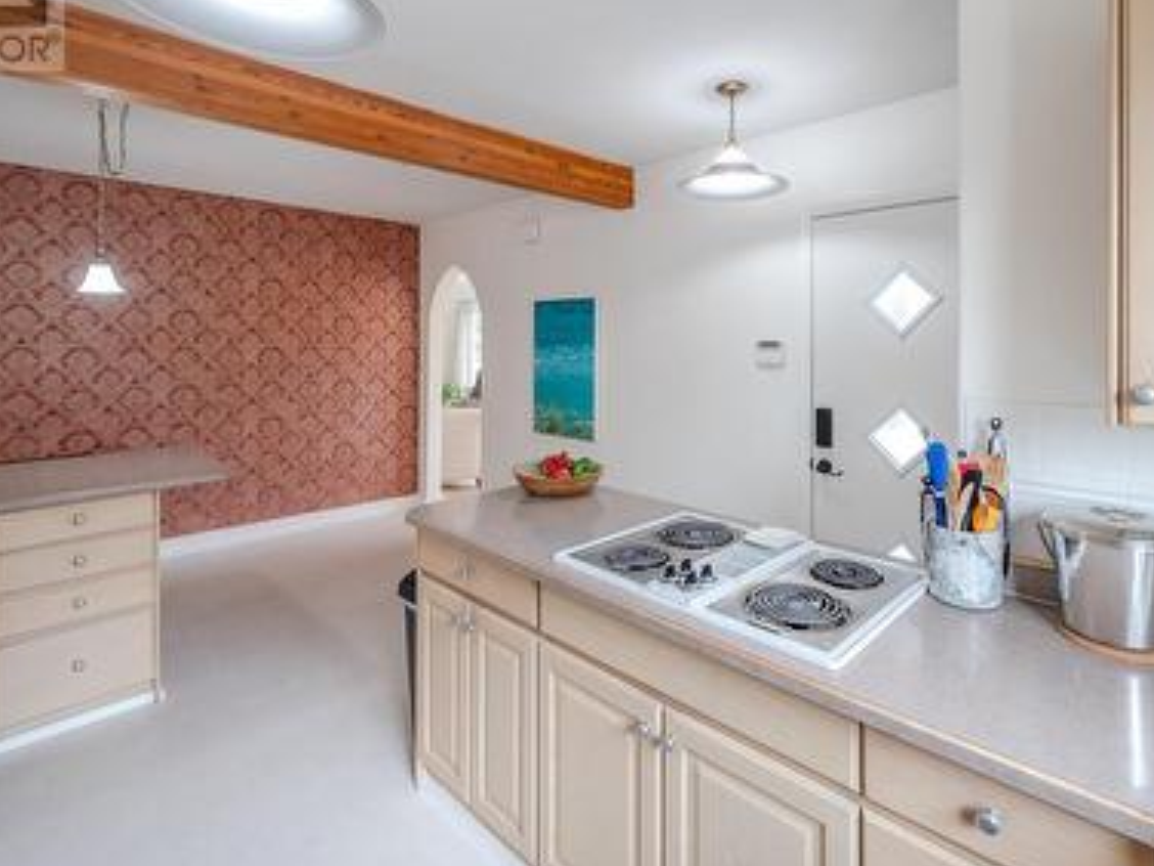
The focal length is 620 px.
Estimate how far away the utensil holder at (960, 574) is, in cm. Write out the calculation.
Edges: (965, 531), (965, 610)
Real size ≈ 16.0 cm
Apparent size = 610 - 531 = 79 px
Distance from the camera = focal length * real size / apparent size = 620 * 16.0 / 79 = 125.6 cm
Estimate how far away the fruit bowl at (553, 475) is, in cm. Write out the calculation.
Edges: (515, 475), (601, 475)
Real size ≈ 29.5 cm
Apparent size = 601 - 515 = 86 px
Distance from the camera = focal length * real size / apparent size = 620 * 29.5 / 86 = 212.7 cm
